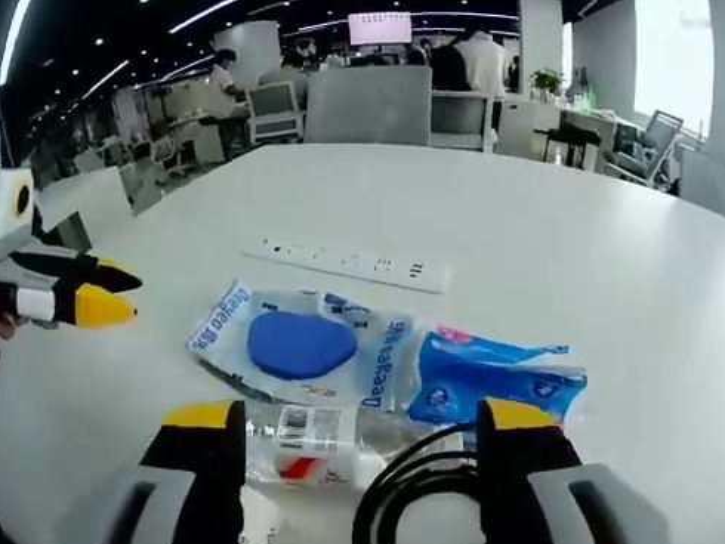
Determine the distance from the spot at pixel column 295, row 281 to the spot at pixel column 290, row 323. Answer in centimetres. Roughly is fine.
9cm
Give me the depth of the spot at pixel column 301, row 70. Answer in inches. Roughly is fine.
102in
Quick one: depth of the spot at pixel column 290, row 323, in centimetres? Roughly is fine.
31cm
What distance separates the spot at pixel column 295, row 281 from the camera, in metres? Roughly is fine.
0.39m
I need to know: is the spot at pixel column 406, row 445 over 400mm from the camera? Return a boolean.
false
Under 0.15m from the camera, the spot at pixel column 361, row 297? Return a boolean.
false
